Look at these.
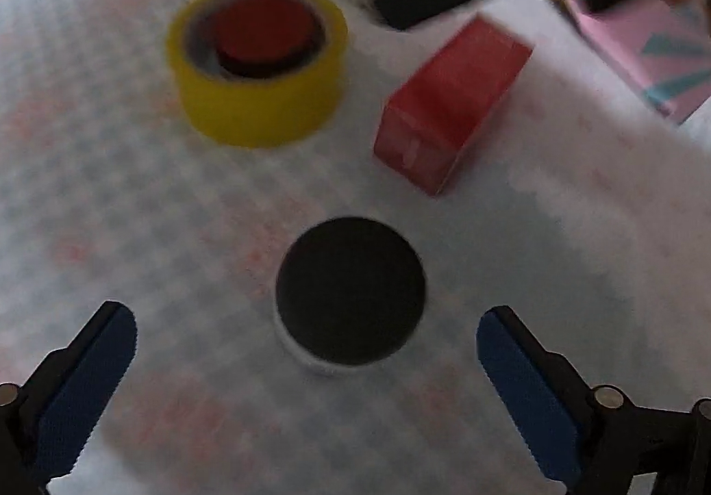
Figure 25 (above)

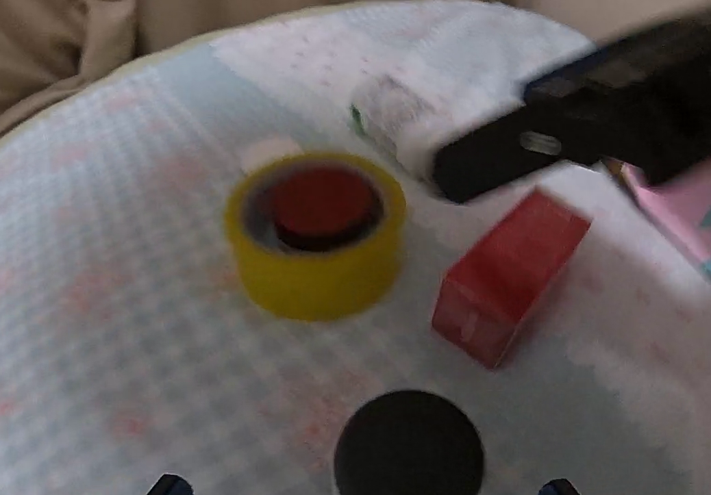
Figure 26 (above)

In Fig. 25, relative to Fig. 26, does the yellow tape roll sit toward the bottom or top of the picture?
top
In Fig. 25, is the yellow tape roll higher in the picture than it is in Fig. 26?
yes
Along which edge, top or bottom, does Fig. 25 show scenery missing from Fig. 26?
bottom
